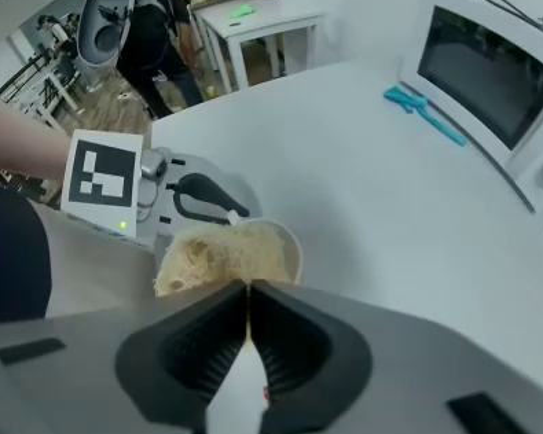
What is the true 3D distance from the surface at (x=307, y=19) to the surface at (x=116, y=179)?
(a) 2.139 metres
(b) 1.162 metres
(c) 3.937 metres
b

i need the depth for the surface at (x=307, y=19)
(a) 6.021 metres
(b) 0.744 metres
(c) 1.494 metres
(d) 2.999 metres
b

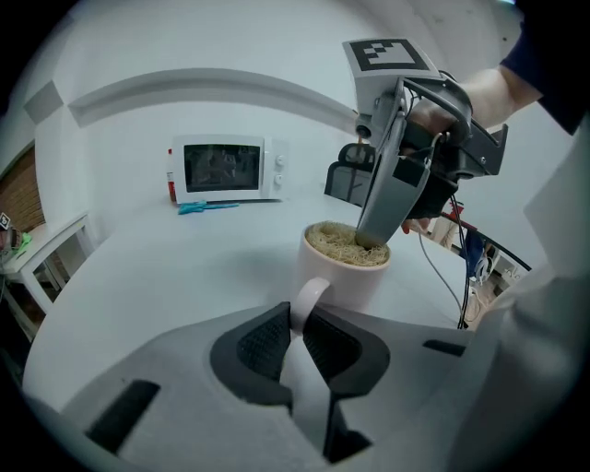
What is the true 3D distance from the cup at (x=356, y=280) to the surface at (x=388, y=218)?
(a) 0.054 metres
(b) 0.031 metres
a

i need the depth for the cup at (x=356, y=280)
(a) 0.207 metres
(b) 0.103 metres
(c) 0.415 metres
b

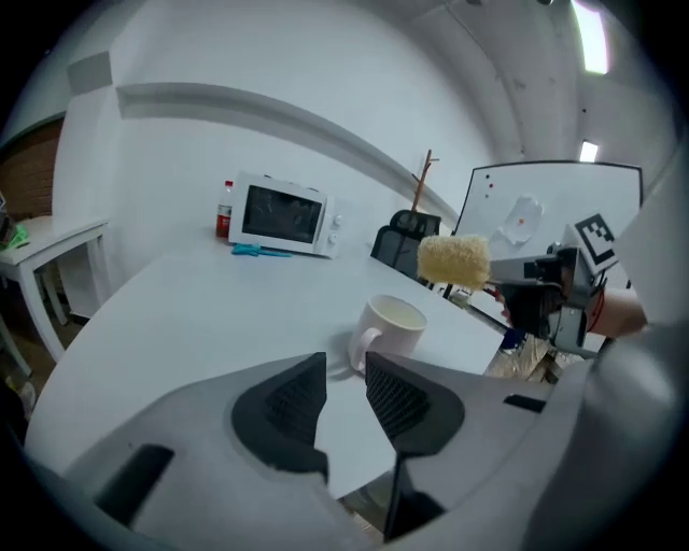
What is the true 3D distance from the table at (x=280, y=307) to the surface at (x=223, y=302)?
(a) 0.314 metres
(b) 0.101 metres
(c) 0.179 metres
b

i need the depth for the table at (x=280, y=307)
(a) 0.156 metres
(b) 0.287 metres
b

